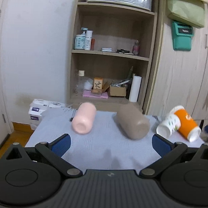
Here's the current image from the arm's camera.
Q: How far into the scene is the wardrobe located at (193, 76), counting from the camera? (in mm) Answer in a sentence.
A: The distance between the lens and the wardrobe located at (193, 76) is 682 mm.
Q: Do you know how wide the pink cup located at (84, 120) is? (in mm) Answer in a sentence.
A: The pink cup located at (84, 120) has a width of 57 mm.
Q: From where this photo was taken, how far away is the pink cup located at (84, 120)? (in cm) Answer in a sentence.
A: Measured from the camera, the pink cup located at (84, 120) is 33.5 cm away.
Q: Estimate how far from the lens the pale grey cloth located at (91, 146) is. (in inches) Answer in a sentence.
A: From where the picture was taken, the pale grey cloth located at (91, 146) is about 12.4 in away.
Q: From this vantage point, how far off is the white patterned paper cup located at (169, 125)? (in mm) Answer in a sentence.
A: The distance between the lens and the white patterned paper cup located at (169, 125) is 364 mm.
